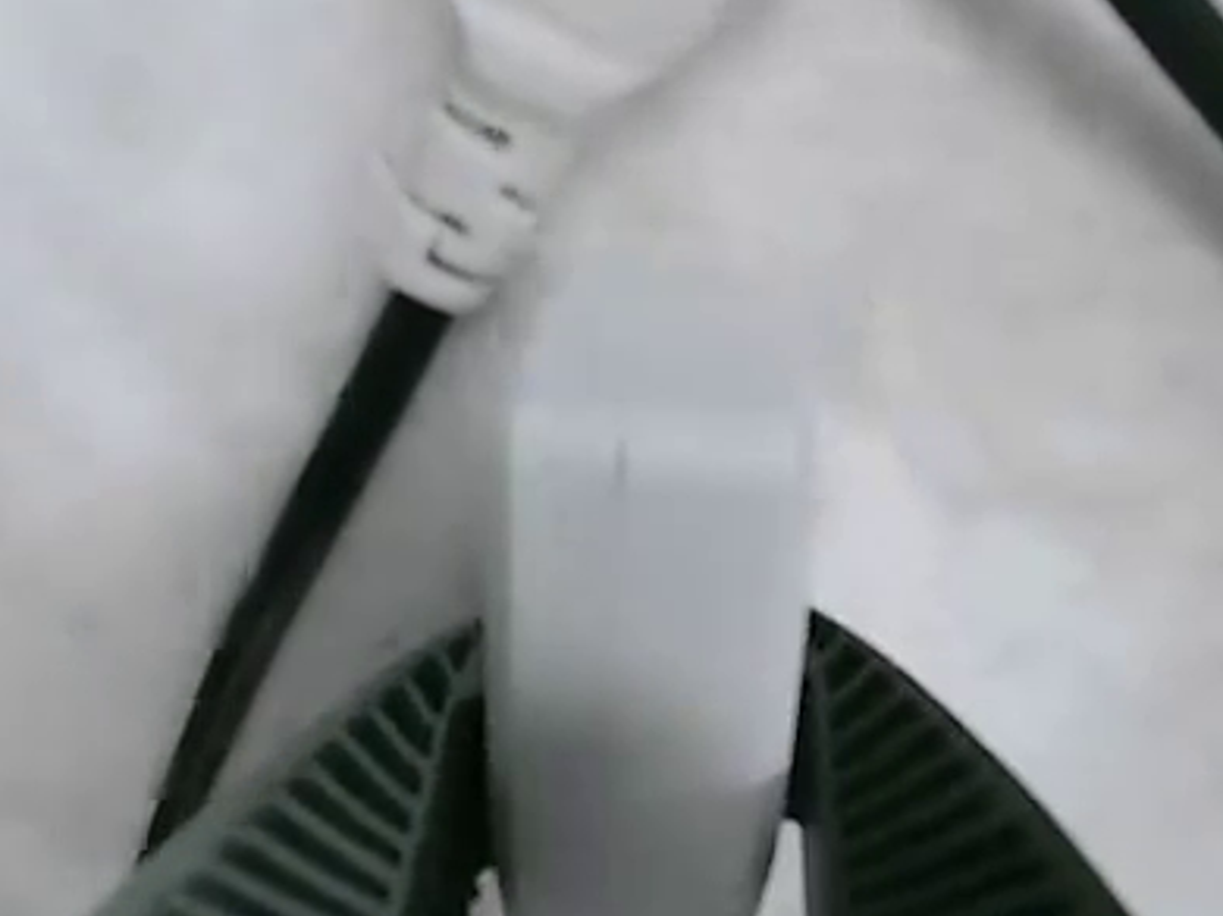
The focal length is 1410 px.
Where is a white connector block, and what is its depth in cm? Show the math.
Location: (653, 525)
Edge pixels: (491, 611), (803, 635)
Span in pixels = sqrt((803 - 491)^2 + (635 - 611)^2) = 313 px
Actual span: about 2.1 cm
Depth = focal length * actual span / span in pixels = 1410 * 2.1 / 313 = 9.5 cm
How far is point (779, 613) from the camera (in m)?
0.095
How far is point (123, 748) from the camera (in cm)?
12.8
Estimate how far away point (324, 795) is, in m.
0.098
